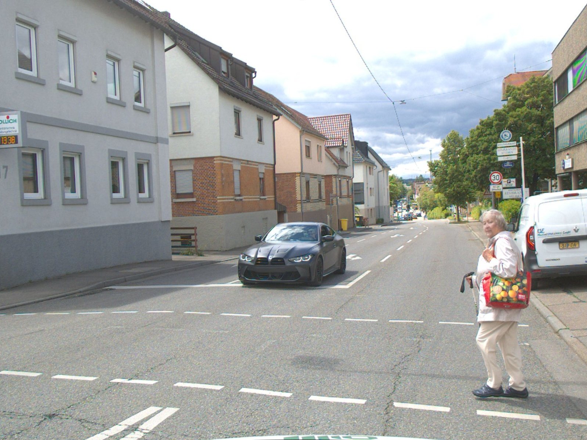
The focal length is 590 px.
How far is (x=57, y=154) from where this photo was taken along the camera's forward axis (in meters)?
16.5

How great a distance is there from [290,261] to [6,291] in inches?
276

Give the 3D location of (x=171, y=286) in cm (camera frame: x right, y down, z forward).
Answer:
(-294, 154, 1437)

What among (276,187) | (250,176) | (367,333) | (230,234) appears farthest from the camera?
(276,187)

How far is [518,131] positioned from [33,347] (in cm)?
4153

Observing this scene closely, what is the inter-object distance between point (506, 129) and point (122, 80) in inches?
1258

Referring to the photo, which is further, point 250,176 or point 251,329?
point 250,176

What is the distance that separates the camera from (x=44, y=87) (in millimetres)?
16092

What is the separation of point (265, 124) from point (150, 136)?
46.4 feet

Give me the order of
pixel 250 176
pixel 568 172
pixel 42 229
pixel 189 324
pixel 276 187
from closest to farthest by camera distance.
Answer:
pixel 189 324 < pixel 42 229 < pixel 250 176 < pixel 568 172 < pixel 276 187

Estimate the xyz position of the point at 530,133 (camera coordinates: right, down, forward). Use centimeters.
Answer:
(1883, -658, 4679)

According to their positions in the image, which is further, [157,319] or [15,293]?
[15,293]

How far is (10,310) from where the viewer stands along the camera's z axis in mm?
11926

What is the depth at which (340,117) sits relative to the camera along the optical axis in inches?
2437

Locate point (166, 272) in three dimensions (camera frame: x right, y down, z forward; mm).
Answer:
(-3909, 1541, 18275)

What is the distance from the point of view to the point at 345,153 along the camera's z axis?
5977 centimetres

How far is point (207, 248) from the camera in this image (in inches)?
1125

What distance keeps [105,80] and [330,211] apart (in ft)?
126

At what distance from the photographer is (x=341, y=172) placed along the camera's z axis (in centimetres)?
5767

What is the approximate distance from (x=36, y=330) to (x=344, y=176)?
52.4m

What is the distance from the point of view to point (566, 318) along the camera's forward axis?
8318 mm

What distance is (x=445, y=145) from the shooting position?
7499 centimetres

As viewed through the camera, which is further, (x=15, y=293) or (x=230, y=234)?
(x=230, y=234)
